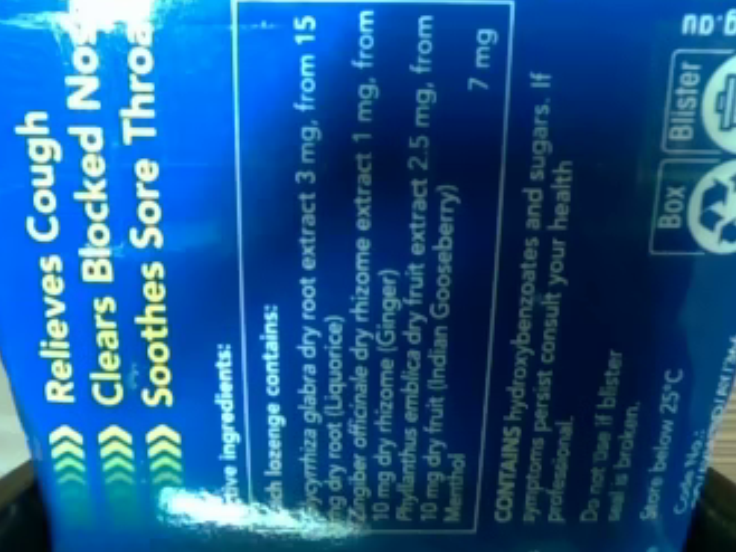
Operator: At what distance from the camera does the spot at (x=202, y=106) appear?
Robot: 0.06m
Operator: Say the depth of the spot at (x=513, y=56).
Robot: 0.06m
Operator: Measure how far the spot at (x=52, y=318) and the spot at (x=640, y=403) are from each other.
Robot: 0.06m
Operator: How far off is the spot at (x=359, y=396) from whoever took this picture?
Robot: 0.07m
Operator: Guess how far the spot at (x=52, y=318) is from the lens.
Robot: 0.07m
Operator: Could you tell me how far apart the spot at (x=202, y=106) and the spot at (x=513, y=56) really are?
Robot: 0.03m
